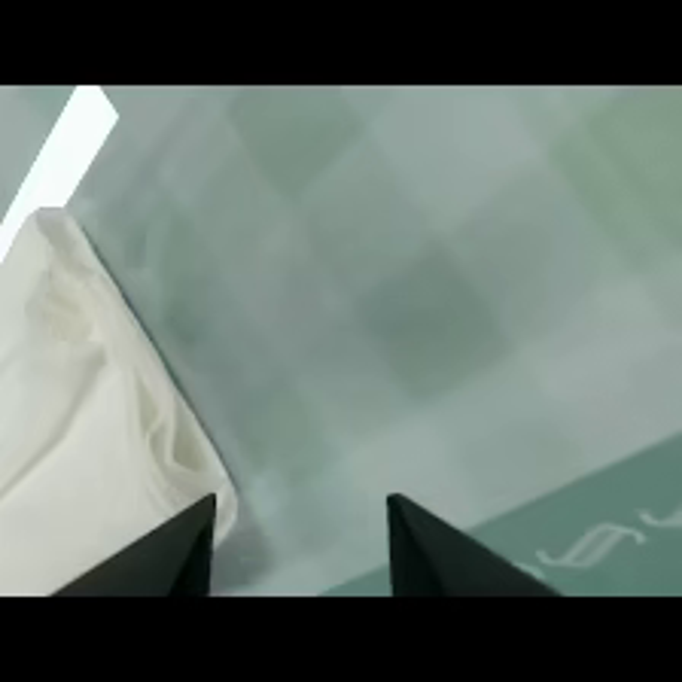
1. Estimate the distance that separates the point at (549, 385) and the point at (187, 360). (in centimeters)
15.1 centimeters.
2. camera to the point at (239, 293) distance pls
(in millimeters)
273 millimeters.
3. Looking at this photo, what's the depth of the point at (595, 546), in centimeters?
21.8 centimeters.
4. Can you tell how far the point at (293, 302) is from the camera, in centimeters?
26.0 centimeters.
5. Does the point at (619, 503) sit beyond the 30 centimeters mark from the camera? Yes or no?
No.
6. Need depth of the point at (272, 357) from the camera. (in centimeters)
27.2 centimeters.
